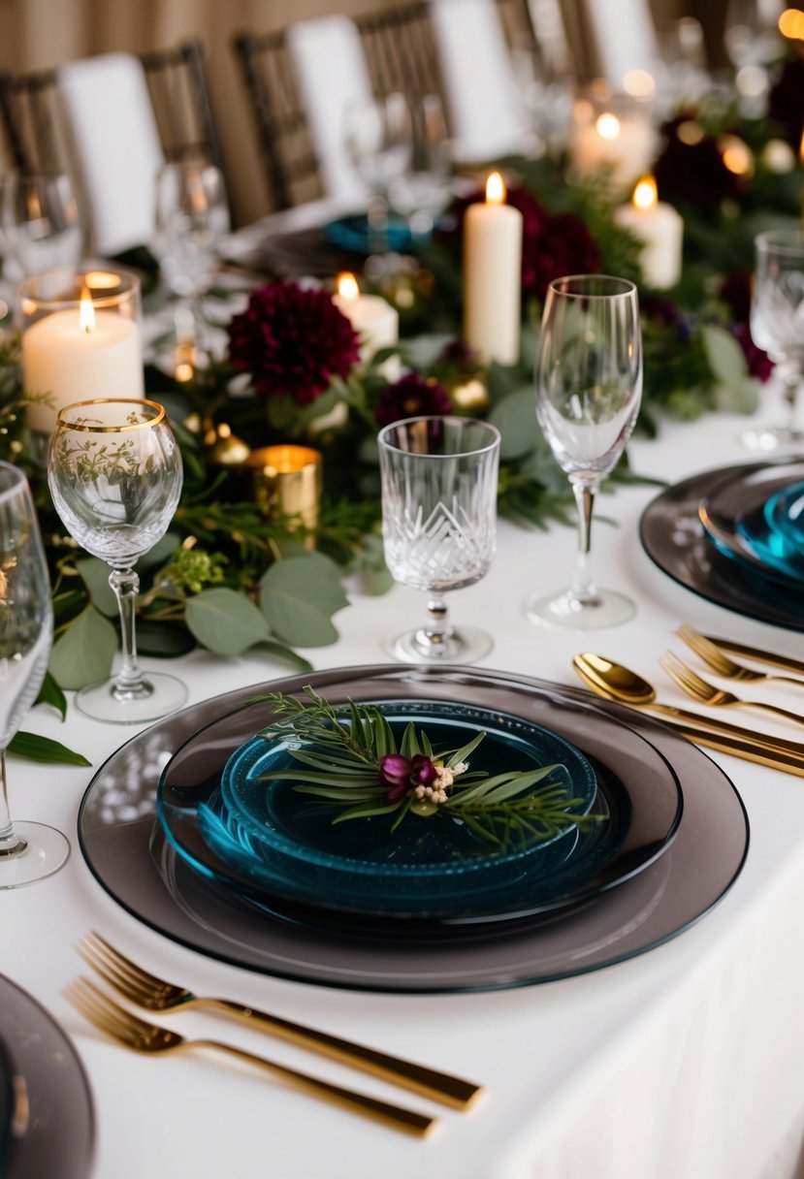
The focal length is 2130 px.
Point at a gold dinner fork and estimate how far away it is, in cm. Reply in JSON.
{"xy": [268, 1022], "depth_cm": 93.7}
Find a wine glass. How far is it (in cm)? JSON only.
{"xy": [587, 420], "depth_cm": 131.8}
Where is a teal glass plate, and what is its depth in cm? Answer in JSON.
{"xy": [465, 897], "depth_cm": 98.2}
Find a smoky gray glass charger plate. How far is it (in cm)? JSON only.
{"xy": [384, 948], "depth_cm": 97.0}
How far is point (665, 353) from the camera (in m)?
1.717
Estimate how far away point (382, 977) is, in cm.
94.8
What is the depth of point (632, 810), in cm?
104.6
